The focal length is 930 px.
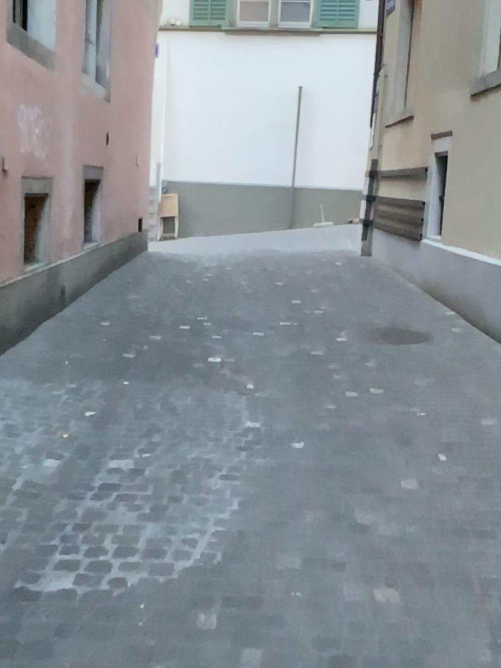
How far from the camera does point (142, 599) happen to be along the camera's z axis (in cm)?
287

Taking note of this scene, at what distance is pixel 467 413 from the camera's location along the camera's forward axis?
197 inches

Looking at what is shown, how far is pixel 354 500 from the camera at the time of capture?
3.73 metres

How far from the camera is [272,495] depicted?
3.75 metres

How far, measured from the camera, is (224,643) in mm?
2644

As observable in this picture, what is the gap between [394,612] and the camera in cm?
285

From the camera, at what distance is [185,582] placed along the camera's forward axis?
9.82 ft
